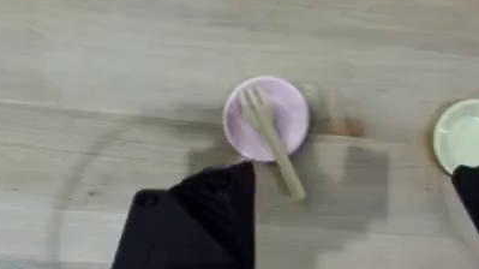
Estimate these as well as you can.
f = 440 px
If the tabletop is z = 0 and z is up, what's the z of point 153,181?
Its height is 0.0 cm.

